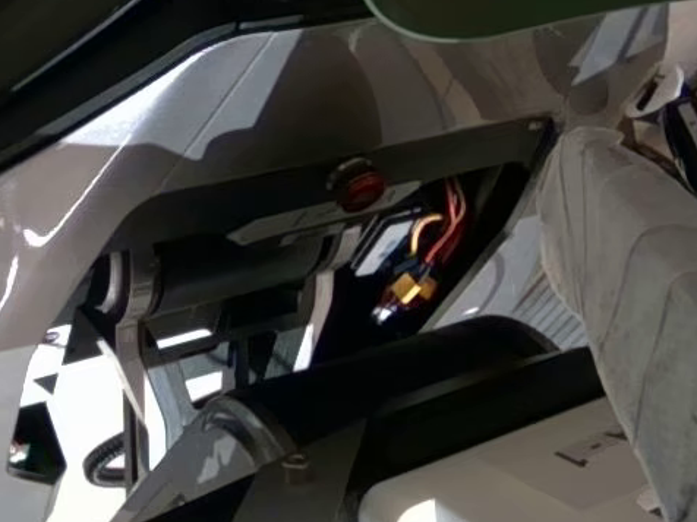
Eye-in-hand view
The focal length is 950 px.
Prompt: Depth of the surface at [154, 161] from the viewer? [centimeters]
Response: In this image, the depth of the surface at [154, 161] is roughly 40.6cm.

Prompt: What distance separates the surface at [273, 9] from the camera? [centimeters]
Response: The z-distance from the camera to the surface at [273, 9] is 37.1cm.

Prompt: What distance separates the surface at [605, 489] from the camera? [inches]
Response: Looking through the camera, the surface at [605, 489] is about 14.5in away.

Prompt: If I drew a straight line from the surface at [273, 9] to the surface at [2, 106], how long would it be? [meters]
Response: The surface at [273, 9] and the surface at [2, 106] sit about 0.119m from each other.

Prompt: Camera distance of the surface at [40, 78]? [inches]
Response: The distance between the lens and the surface at [40, 78] is 14.7in.

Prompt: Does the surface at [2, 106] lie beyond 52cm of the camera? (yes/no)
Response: No.

